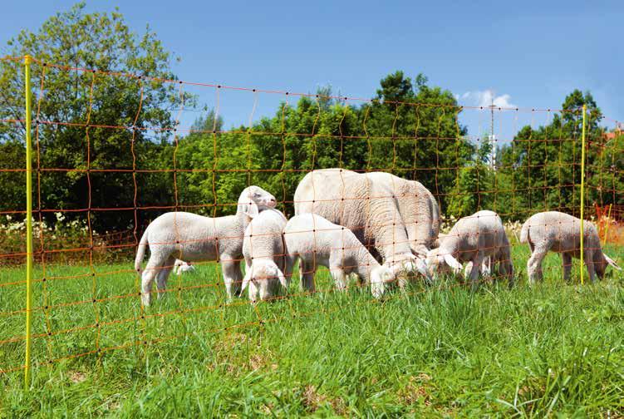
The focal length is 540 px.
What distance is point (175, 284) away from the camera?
919cm

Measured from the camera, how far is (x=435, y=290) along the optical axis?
573cm

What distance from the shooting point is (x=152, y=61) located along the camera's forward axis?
2811cm

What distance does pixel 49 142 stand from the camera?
73.6 ft

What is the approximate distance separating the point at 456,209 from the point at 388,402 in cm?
2232

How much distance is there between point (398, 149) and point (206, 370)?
24.8 metres

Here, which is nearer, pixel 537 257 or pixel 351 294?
pixel 351 294

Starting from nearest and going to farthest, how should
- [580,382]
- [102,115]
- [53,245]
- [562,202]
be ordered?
1. [580,382]
2. [53,245]
3. [102,115]
4. [562,202]

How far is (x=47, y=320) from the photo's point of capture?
194 inches

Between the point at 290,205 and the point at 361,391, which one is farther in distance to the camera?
the point at 290,205

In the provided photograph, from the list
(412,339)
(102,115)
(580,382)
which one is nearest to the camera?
(580,382)

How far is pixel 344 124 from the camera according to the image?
95.3ft

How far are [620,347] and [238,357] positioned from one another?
115 inches

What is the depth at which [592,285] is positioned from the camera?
721cm

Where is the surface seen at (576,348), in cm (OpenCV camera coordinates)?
(184, 97, 376)

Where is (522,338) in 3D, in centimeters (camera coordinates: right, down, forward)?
(170, 104, 436)

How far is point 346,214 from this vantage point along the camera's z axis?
8281 millimetres

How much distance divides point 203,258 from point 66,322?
2.40 meters

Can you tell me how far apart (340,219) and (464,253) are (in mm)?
1947

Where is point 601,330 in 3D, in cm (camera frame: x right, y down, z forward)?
(243, 102, 453)

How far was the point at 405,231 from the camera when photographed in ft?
25.7

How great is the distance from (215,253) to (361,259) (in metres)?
2.19

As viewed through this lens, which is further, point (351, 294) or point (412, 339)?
point (351, 294)
